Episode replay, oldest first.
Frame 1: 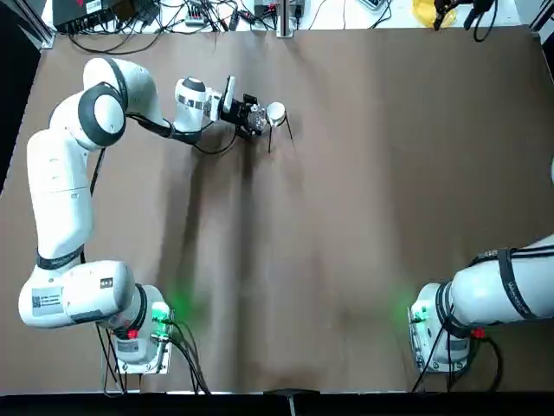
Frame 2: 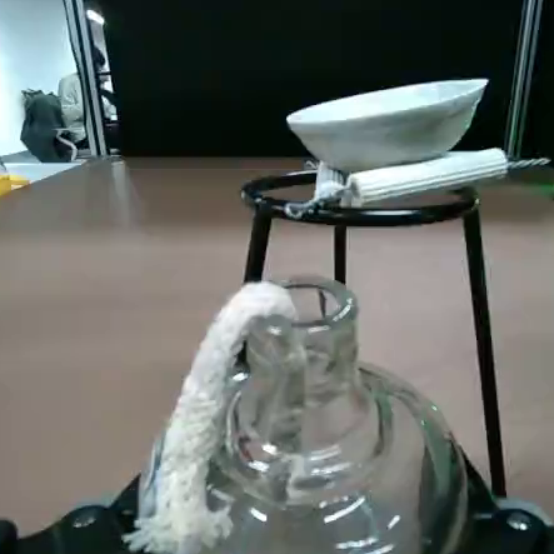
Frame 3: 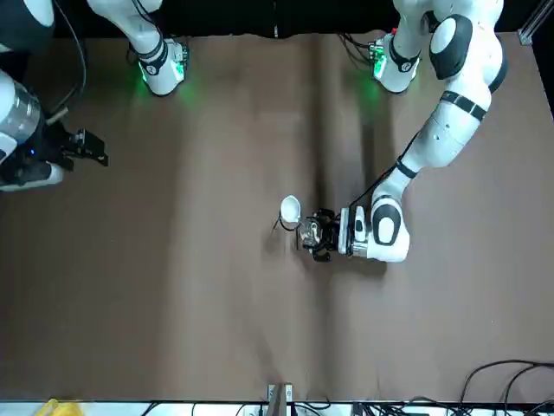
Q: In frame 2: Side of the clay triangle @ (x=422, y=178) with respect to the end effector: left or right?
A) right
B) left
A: A
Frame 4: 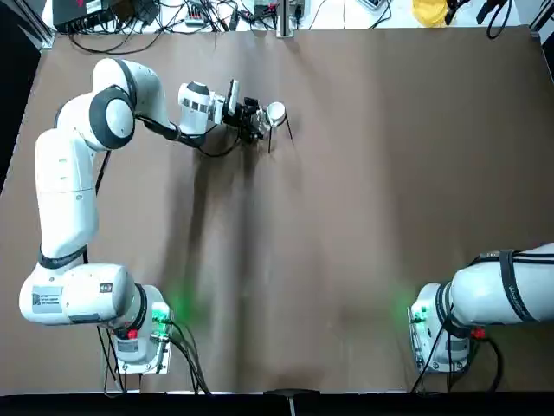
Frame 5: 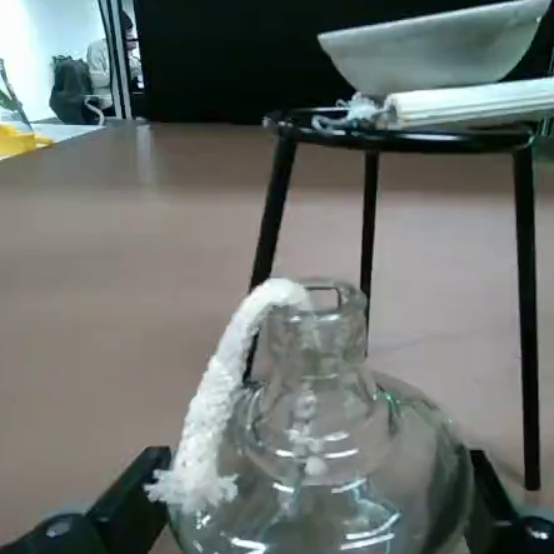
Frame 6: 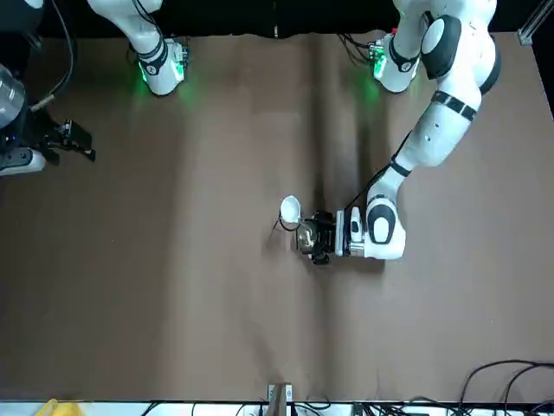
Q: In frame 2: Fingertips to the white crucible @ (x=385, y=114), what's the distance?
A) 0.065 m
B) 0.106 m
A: B
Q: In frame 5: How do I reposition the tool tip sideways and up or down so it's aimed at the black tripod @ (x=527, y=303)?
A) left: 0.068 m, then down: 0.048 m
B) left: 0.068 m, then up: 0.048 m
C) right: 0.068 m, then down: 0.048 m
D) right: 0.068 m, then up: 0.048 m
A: D
